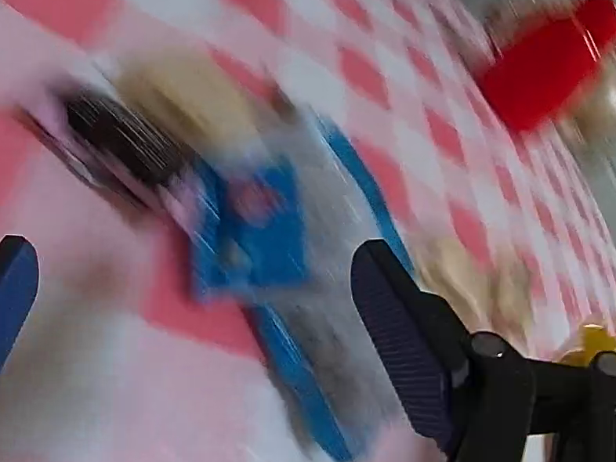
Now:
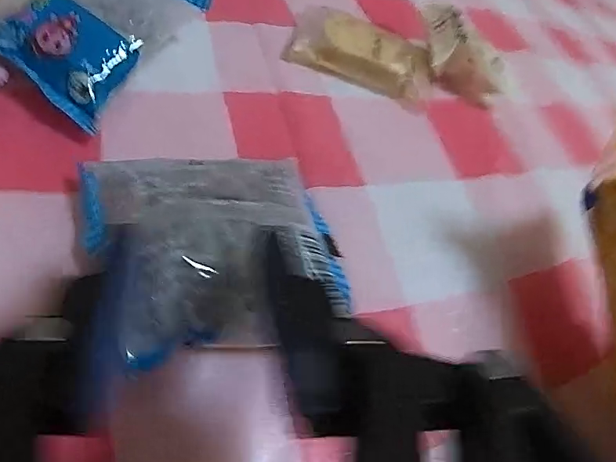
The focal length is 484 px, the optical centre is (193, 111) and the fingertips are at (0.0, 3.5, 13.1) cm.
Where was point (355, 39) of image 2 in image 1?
[458, 266]
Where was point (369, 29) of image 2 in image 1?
[468, 257]
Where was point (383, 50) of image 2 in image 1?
[470, 278]
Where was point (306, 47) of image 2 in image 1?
[422, 261]
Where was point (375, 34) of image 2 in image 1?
[470, 264]
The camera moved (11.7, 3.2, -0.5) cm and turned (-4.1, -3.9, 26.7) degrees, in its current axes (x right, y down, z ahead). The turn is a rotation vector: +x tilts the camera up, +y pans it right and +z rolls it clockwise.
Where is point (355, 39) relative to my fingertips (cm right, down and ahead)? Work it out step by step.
Same point in image 1: (458, 266)
Lens distortion: too large to triangulate
Depth by eye ≈ 26.3 cm
Right of the camera ≈ 9.3 cm
Down from the camera ≈ -4.1 cm
From the fingertips = (right, down, depth) − fingertips = (9.3, -4.1, 26.3) − (0.0, 3.5, 13.1) = (9.3, -7.6, 13.2) cm
Between the fingers? no
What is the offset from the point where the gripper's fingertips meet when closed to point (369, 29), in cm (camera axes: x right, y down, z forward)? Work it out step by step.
Same point in image 1: (468, 257)
Lens distortion: too large to triangulate
Depth by eye ≈ 27.2 cm
Right of the camera ≈ 10.5 cm
Down from the camera ≈ -4.9 cm
From the fingertips = (right, down, depth) − fingertips = (10.5, -4.9, 27.2) − (0.0, 3.5, 13.1) = (10.5, -8.4, 14.1) cm
Between the fingers? no
